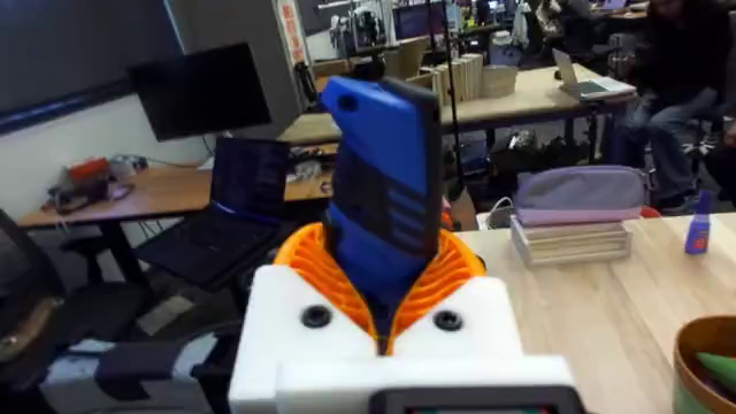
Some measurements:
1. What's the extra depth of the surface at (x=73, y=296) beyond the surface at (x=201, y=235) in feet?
1.7
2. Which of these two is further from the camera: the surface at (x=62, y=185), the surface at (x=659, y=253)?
surface at (x=62, y=185)
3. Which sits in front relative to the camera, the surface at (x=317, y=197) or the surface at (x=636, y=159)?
surface at (x=317, y=197)
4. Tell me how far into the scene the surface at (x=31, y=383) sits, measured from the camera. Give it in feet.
1.3
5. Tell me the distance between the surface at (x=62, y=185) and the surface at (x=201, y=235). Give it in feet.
3.2
